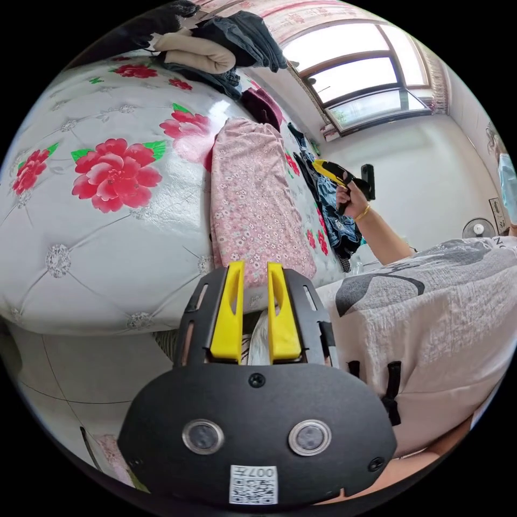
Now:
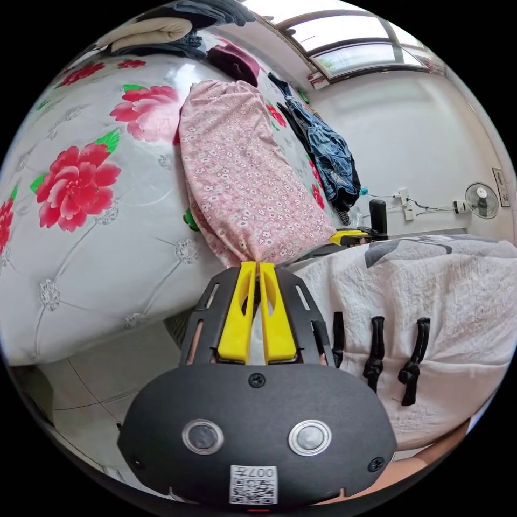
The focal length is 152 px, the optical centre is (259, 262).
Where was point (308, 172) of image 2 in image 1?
[315, 218]
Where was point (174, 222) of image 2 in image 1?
[200, 236]
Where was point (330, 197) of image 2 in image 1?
[333, 244]
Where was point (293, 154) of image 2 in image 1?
[303, 201]
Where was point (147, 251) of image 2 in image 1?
[171, 256]
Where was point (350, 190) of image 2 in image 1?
[352, 238]
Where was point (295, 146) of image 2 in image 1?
[306, 194]
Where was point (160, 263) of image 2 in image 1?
[181, 270]
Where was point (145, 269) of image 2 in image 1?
[166, 271]
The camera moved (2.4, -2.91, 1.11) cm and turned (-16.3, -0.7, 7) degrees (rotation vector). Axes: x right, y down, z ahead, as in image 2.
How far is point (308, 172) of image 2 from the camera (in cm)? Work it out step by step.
In image 1: (315, 218)
Lens distortion: too large to triangulate
Estimated depth: about 61.8 cm
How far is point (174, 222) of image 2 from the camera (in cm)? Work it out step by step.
In image 1: (200, 236)
Lens distortion: too large to triangulate
Estimated depth: about 17.9 cm
